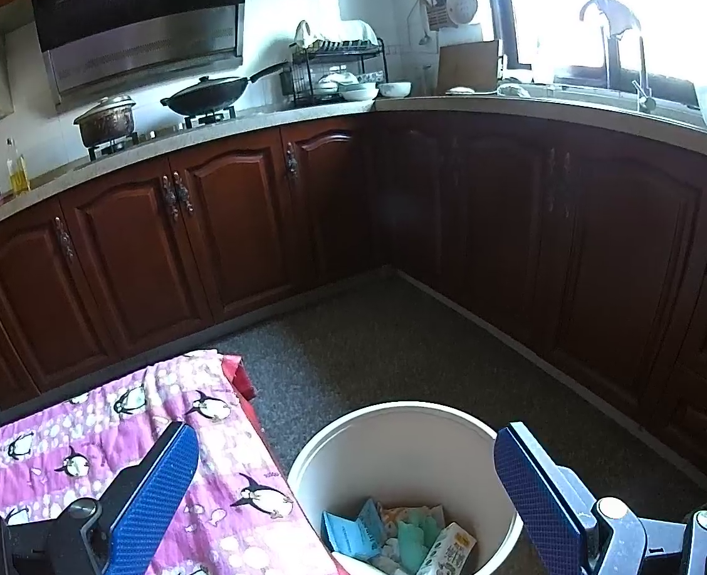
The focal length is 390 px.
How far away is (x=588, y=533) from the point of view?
58 millimetres

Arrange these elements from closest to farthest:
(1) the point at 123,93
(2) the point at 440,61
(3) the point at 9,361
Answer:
(3) the point at 9,361 → (1) the point at 123,93 → (2) the point at 440,61

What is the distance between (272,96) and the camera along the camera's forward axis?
175.0cm

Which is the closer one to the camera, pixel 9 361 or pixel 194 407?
pixel 194 407

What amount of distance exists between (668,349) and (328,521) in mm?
823

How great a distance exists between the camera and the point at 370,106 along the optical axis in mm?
1399

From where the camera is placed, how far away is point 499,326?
121.4 cm

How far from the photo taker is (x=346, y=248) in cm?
160.9

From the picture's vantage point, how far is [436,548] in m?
0.43

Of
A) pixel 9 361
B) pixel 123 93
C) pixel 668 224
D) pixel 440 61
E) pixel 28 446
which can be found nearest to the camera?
pixel 28 446

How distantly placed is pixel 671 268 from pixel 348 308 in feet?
3.92

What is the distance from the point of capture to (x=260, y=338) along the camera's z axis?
1.45 metres

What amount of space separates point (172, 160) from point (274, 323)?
751 millimetres

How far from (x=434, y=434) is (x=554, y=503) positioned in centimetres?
44.3

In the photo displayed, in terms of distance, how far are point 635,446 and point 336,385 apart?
3.055 ft

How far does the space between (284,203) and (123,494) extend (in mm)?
1397

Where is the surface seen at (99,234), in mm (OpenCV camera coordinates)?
(-845, -195, 1091)

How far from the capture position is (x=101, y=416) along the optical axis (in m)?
0.39

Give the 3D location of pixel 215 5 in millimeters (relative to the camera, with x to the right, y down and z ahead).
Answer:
(-576, -1245, 1282)

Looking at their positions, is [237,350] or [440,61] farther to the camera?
[440,61]

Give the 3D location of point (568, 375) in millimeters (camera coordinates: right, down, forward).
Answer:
(636, 244, 994)

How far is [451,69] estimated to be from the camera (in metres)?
1.64

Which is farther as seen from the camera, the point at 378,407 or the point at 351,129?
the point at 351,129
